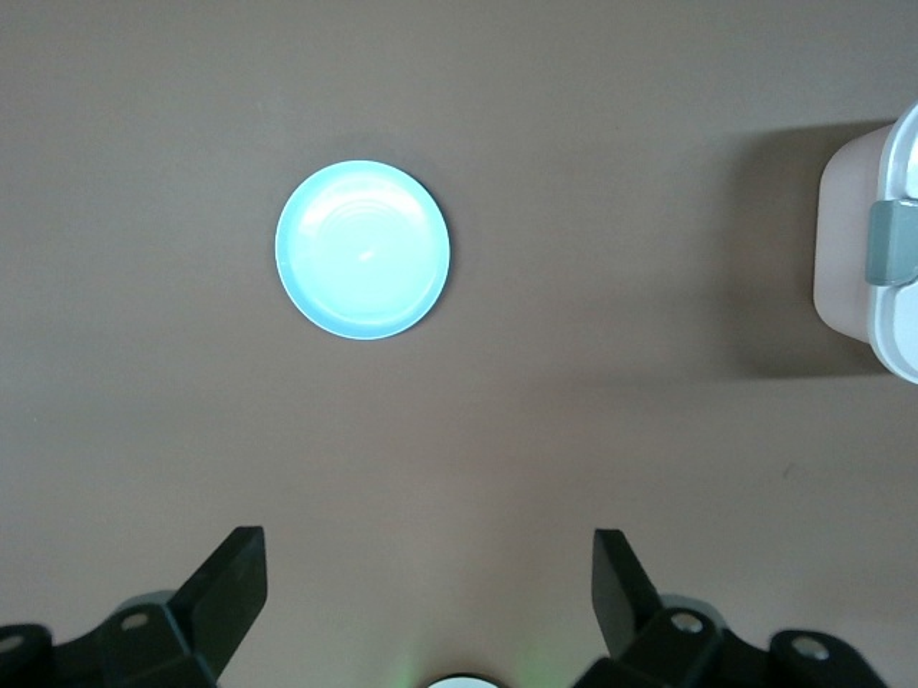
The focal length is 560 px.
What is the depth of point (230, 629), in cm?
13.0
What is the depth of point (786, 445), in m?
0.61
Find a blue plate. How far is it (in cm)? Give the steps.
Position in the image: (362, 251)
Endpoints: (362, 161), (362, 340)
Apparent size = 340 − 161 = 179 px
True size ≈ 18.5 cm
Distance from the camera = focal length × true size / apparent size = 560 × 18.5 / 179 = 57.9 cm
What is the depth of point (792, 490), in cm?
62.4
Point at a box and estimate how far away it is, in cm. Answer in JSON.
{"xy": [875, 231], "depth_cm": 42.5}
